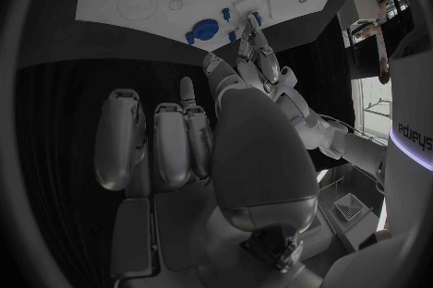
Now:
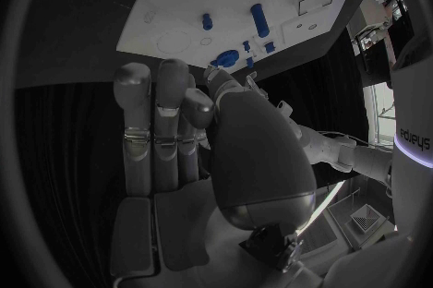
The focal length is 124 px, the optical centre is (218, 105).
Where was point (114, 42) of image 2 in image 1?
[72, 10]
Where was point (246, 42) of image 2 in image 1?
[225, 10]
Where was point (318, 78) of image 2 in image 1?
[305, 66]
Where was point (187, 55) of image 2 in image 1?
[156, 24]
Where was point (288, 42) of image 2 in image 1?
[275, 16]
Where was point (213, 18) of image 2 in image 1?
out of view
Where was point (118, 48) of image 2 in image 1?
[77, 17]
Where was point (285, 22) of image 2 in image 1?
out of view
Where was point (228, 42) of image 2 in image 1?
[203, 8]
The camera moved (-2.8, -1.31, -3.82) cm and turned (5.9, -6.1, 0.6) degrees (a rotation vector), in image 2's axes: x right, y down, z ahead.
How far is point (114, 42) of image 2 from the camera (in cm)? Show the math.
Match in image 1: (72, 10)
Lens distortion: too large to triangulate
Depth ≈ 14.6 cm
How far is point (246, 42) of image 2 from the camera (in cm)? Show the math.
Match in image 1: (225, 10)
Lens distortion: too large to triangulate
Depth ≈ 26.8 cm
